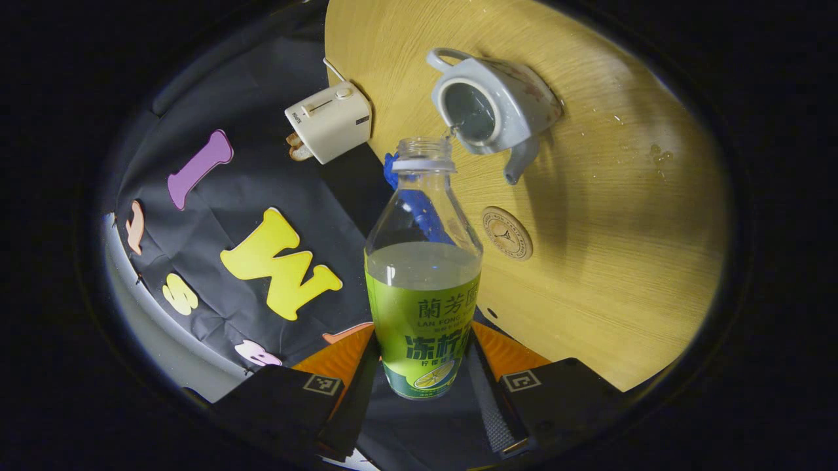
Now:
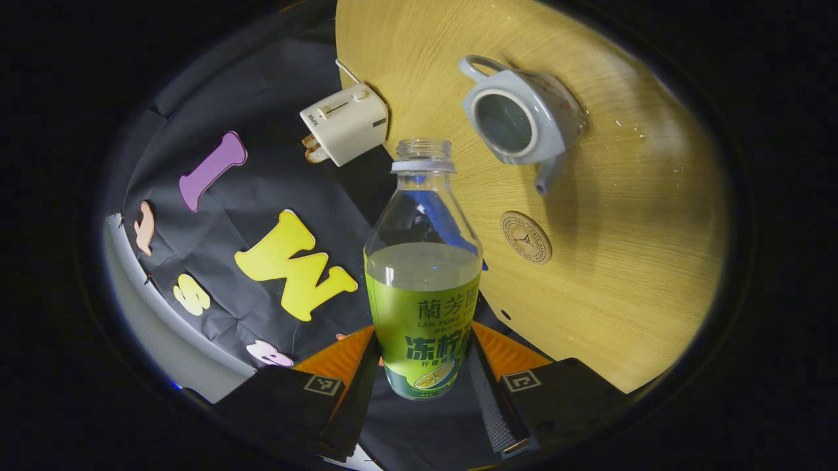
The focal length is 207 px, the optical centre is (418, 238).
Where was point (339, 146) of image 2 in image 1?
[322, 144]
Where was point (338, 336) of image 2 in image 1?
[324, 335]
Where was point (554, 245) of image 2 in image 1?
[535, 241]
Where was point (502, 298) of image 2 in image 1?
[487, 296]
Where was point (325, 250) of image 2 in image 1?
[309, 249]
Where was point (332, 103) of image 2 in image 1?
[316, 101]
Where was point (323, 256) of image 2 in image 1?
[308, 255]
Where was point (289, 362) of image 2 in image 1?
[278, 362]
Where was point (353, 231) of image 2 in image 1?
[337, 229]
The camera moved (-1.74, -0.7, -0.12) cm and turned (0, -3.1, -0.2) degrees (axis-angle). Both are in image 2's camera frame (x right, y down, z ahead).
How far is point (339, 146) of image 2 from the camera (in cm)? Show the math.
Match in image 1: (322, 144)
Lens distortion: too large to triangulate
Depth ≈ 33.9 cm
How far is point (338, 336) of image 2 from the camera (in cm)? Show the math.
Match in image 1: (324, 335)
Lens distortion: too large to triangulate
Depth ≈ 62.8 cm
